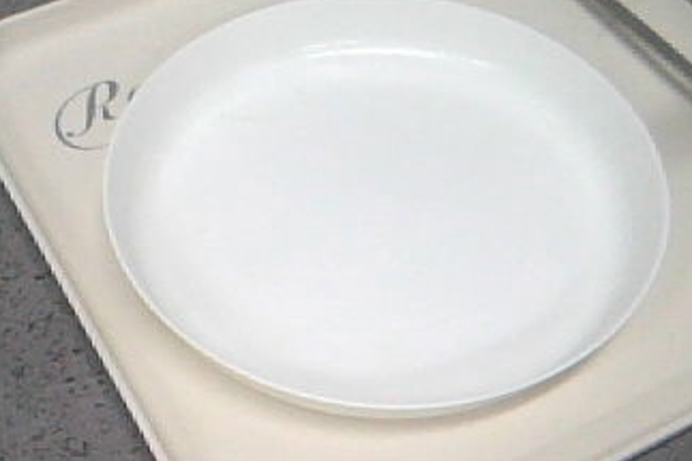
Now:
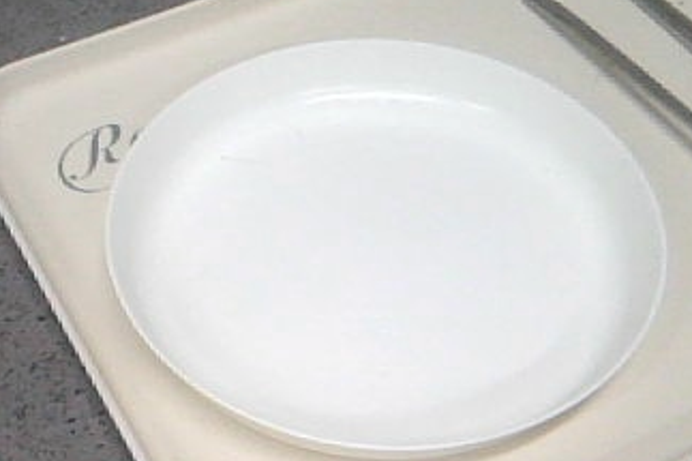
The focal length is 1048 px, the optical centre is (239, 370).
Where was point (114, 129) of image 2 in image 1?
[111, 86]
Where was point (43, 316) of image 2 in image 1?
[41, 275]
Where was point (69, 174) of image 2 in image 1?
[66, 132]
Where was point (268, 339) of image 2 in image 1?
[268, 298]
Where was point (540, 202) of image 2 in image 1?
[543, 160]
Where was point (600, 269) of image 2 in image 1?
[602, 227]
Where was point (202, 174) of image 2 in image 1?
[200, 131]
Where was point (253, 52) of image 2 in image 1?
[252, 7]
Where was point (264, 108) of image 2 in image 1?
[263, 64]
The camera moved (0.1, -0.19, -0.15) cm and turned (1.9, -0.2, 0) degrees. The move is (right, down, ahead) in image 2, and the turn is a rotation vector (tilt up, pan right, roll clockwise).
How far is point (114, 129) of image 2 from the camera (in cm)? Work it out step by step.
In image 1: (111, 86)
Lens distortion: small
Corrected for the turn = (111, 86) rotated by (-1.9, 0.2, 0) degrees = (116, 123)
Shift in y = 123 − 129 = -6 px, too small to triangulate
Depth ≈ 40.6 cm
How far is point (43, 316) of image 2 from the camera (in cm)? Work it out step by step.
In image 1: (41, 275)
Lens distortion: small
Corrected for the turn = (41, 275) rotated by (-1.9, 0.2, 0) degrees = (45, 310)
Shift in y = 310 − 316 = -6 px, too small to triangulate
Depth ≈ 35.5 cm
